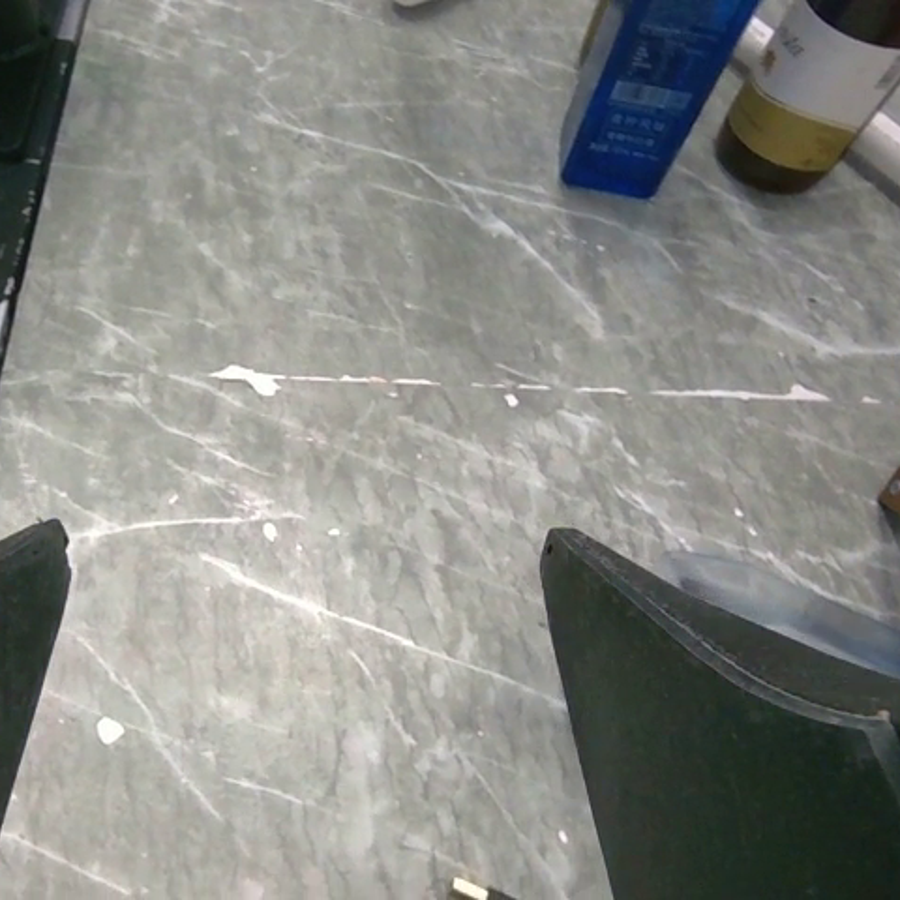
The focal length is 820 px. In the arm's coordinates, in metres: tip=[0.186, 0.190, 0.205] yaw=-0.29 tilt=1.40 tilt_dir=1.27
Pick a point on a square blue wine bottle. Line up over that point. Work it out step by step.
Square blue wine bottle: pixel (662, 42)
Spot straight below the gripper: (270, 747)
Offset right in the image ≈ 0.184 m
Offset up in the image ≈ 0.330 m
Image right, in the arm's axes = (cos(yaw), sin(yaw)) = (cos(-0.29), sin(-0.29)) = (0.958, -0.286)
Image up, in the arm's axes = (-sin(yaw), cos(yaw)) = (0.286, 0.958)
Move = offset right × image right + offset up × image up = 0.184 × (0.958, -0.286) + 0.330 × (0.286, 0.958) = (0.271, 0.264) m
Target = tip + move = (0.186, 0.190) + (0.271, 0.264) = (0.457, 0.454) m
Length of the move = √(0.271² + 0.264²) = 0.378 m
Lined up already (within 0.02 m)? 0.378 ≥ 0.02, so no
